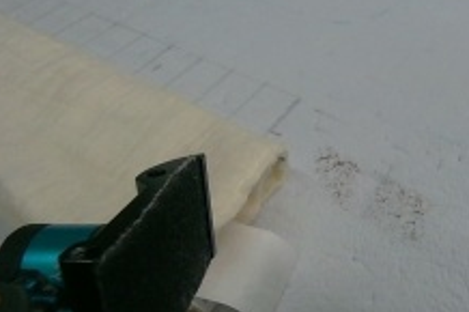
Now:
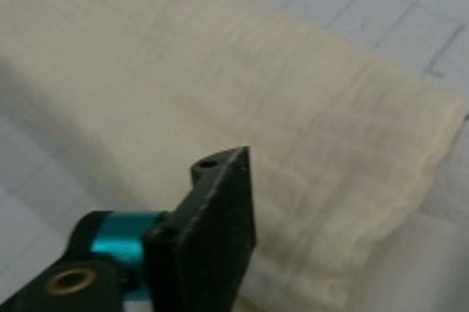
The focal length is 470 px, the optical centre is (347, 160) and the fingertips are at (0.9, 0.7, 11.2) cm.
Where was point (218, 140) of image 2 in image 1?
[95, 177]
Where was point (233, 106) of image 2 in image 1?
[110, 153]
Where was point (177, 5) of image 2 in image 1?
[72, 83]
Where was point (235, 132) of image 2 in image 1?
[109, 171]
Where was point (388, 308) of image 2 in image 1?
[217, 291]
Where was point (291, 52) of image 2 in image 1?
[158, 117]
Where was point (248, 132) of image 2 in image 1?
[119, 170]
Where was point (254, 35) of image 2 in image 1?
[131, 104]
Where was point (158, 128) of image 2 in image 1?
[47, 172]
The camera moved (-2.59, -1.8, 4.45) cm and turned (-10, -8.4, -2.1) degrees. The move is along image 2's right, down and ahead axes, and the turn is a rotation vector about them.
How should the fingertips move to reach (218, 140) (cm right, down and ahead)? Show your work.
In image 1: (95, 177)
Lens distortion: small
Without the rotation = (95, 177) rotated by (10, 8.4, 2.1) degrees = (177, 88)
Parallax in y = 88 - 140 = -52 px
Pixels from centre = 88 - 160 = -72 px
Depth = (focal length * move down - pixels from centre * move ahead) / parallax = (470 * (-1.8) - (-72) * 4.45) / (-52) = (-846 - (-320.4)) / (-52) = -525.6 / (-52) = 10.1 cm
Right of the camera = (x - centre x) * depth / focal length = (218 - 347) * 10.1 / 470 = -2.8 cm
Down from the camera = (y - centre y) * depth / focal length = (140 - 160) * 10.1 / 470 = -0.4 cm
Offset = (right, down, depth) - fingertips = (-2.8, -0.4, 10.1) - (0.9, 0.7, 11.2) = (-3.7, -1.1, -1.1) cm
If I closed now, would that point be between the fingertips? maybe
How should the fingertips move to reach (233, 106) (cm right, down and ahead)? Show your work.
In image 1: (110, 153)
Lens distortion: too large to triangulate
Estimated depth ~ 10.9 cm
Right of the camera = (x - centre x) * depth / focal length = (233 - 347) * 10.9 / 470 = -2.6 cm
Down from the camera = (y - centre y) * depth / focal length = (106 - 160) * 10.9 / 470 = -1.3 cm
Offset = (right, down, depth) - fingertips = (-2.6, -1.3, 10.9) - (0.9, 0.7, 11.2) = (-3.5, -2.0, -0.3) cm
If I closed now, would that point be between the fingertips? no
